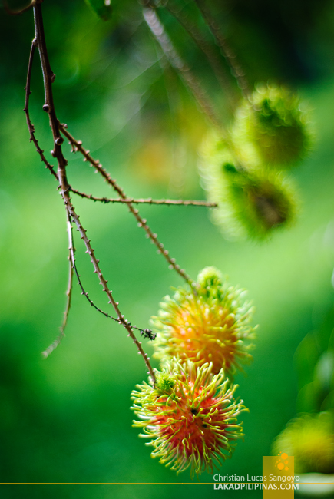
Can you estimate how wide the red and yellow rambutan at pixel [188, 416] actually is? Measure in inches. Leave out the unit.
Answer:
1.7
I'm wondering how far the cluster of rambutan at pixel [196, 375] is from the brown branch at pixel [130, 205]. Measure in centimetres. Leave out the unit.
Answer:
7.7
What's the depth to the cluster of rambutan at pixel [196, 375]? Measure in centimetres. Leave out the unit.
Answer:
20.8
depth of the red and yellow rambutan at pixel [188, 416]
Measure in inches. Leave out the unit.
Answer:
7.7
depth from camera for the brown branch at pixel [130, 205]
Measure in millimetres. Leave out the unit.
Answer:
205
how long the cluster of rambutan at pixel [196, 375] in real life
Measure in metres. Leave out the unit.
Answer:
0.086
